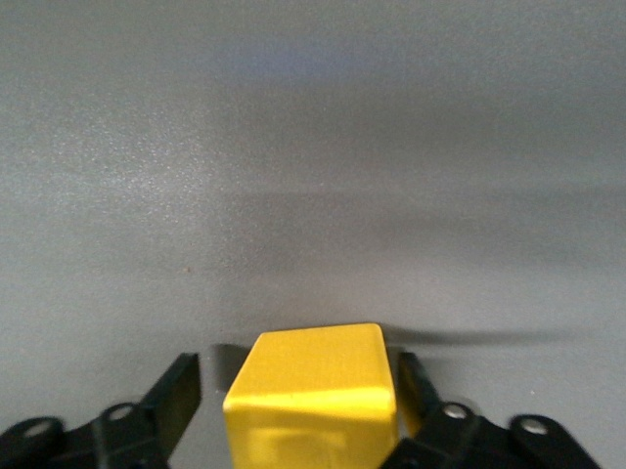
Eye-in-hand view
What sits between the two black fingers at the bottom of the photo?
A yellow block
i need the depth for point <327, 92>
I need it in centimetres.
14.0 cm
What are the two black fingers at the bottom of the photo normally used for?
They are used to grip and hold objects.
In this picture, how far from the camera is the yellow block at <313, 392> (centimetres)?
10.6 cm
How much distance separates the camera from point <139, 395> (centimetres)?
16.3 cm
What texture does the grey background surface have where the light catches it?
Fine, speckled grain
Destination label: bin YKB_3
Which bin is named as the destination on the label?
Bin YKB_3
